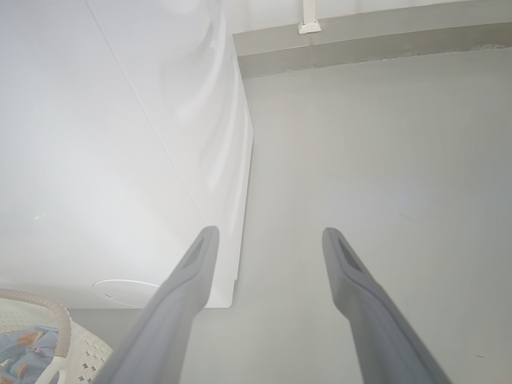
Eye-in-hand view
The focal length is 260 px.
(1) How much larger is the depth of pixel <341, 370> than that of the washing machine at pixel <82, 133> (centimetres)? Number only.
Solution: 16.3
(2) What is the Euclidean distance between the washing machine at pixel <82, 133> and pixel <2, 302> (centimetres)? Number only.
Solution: 32.0
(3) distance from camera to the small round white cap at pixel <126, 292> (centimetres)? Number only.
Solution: 31.2
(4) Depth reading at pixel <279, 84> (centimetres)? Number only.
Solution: 81.5
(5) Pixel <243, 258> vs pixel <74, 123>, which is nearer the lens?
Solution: pixel <74, 123>
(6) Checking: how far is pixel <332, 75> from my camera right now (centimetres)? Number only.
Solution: 79.7
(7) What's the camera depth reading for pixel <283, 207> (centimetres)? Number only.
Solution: 48.7
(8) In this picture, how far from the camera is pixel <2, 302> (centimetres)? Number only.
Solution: 30.8
